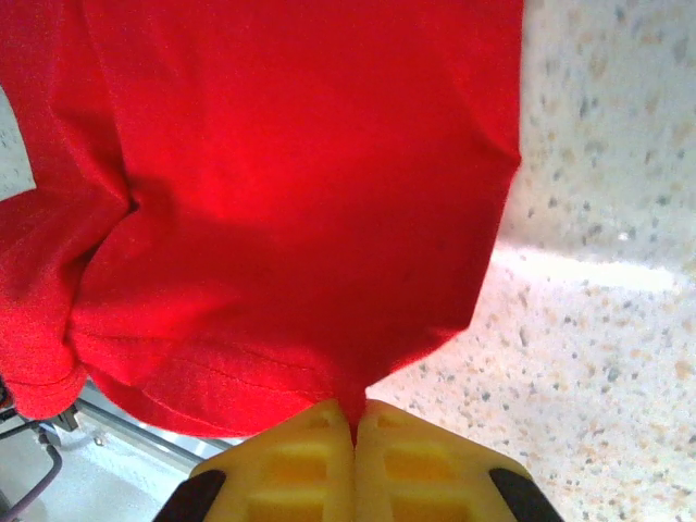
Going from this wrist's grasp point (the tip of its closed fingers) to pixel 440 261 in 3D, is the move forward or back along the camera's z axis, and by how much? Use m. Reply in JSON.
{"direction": "forward", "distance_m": 0.039}

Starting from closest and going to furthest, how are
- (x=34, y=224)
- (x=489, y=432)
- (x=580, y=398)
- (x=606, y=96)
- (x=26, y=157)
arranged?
(x=606, y=96)
(x=580, y=398)
(x=489, y=432)
(x=34, y=224)
(x=26, y=157)

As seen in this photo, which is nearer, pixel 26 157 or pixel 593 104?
pixel 593 104

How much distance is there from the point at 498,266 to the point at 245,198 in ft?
0.288

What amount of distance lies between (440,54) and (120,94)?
115 millimetres

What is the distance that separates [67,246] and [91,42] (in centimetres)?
8.0

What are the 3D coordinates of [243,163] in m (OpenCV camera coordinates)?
(-0.036, -0.034, 0.144)

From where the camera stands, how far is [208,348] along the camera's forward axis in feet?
0.537

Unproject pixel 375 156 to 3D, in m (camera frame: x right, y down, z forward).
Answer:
(0.008, -0.032, 0.125)

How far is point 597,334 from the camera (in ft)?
0.399

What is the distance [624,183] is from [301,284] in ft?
0.336

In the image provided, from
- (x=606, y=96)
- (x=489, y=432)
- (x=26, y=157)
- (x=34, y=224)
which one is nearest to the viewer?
(x=606, y=96)

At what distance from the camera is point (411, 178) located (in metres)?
0.124

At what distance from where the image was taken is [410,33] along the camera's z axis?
106 mm

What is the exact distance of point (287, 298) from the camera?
6.16 inches

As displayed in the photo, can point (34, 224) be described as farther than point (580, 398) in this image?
Yes

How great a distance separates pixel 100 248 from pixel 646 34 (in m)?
0.192

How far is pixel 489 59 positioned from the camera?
10.2 centimetres

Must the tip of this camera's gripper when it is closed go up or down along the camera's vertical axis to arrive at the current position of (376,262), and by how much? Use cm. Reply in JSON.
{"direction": "up", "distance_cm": 3.6}

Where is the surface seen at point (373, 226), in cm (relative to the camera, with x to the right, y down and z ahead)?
(0.8, -1.2, 13.6)

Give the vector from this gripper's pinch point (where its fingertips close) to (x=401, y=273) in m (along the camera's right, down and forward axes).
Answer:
(0.016, -0.032, 0.046)

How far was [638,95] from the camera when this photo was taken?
9.3 cm

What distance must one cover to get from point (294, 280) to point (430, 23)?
0.301 ft

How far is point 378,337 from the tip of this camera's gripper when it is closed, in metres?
0.058

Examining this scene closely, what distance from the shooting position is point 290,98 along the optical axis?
127 millimetres

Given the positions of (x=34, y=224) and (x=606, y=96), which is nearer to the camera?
(x=606, y=96)

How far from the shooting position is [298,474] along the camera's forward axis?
2.85 inches
